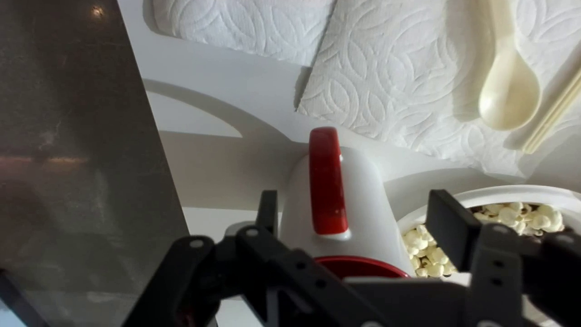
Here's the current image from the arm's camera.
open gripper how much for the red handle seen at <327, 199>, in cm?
1.5
